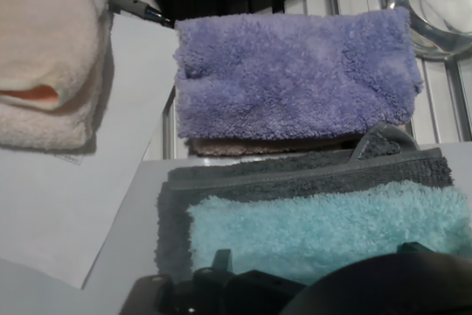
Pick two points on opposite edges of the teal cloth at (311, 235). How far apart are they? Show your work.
Physical size ≈ 14.2 cm
Edge pixels: (190, 246), (469, 223)
Apparent size = √((469 − 190)² + (246 − 223)²) = 280 px
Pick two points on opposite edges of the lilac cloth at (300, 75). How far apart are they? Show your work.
Physical size ≈ 15.5 cm
Edge pixels: (175, 80), (417, 71)
Apparent size = √((417 − 175)² + (80 − 71)²) = 242 px
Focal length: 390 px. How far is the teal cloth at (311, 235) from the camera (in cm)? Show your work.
Depth = focal length × physical size ÷ apparent size = 390 × 14.2 ÷ 280 = 19.8 cm
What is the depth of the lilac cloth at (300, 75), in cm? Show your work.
Depth = focal length × physical size ÷ apparent size = 390 × 15.5 ÷ 242 = 25.0 cm
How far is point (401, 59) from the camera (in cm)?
24.6
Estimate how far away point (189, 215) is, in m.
0.218
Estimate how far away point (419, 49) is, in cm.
31.6
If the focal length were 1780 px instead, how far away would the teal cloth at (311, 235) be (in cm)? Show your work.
Depth = focal length × physical size ÷ apparent size = 1780 × 14.2 ÷ 280 = 90.3 cm
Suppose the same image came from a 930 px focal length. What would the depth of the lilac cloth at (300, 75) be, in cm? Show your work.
Depth = focal length × physical size ÷ apparent size = 930 × 15.5 ÷ 242 = 59.6 cm
